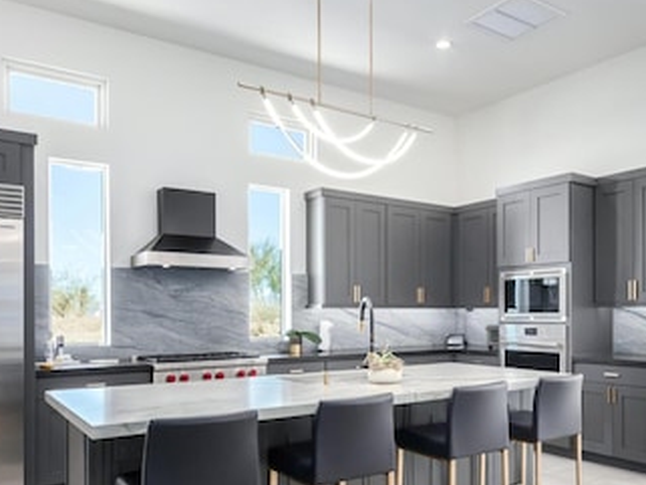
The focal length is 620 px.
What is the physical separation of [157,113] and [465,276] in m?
3.61

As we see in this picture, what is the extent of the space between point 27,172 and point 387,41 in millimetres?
3079

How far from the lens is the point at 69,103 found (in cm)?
541

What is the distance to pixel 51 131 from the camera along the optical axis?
5.25 m

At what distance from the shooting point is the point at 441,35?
5429 mm

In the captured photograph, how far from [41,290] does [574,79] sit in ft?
17.1

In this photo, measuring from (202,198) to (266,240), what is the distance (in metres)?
0.91

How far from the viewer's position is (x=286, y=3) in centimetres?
496

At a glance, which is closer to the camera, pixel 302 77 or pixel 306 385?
pixel 306 385

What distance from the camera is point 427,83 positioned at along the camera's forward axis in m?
6.56

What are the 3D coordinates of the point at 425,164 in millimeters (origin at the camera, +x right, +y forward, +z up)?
(1249, 7381, 916)

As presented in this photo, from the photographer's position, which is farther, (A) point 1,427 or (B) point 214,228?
(B) point 214,228

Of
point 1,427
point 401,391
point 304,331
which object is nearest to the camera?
point 401,391

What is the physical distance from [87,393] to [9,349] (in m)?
1.49

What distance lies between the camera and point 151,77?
5.68 meters

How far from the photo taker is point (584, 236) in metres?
5.38

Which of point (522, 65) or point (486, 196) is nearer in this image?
point (522, 65)

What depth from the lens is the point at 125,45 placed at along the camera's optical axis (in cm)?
560

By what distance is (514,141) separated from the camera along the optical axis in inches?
266

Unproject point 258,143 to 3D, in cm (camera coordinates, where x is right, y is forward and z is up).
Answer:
(-59, 623, 93)

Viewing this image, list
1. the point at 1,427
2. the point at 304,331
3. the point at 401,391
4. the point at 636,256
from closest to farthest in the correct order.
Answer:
the point at 401,391, the point at 1,427, the point at 636,256, the point at 304,331

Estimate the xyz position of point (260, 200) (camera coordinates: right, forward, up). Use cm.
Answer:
(-58, 624, 39)

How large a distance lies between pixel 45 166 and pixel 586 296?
15.3ft
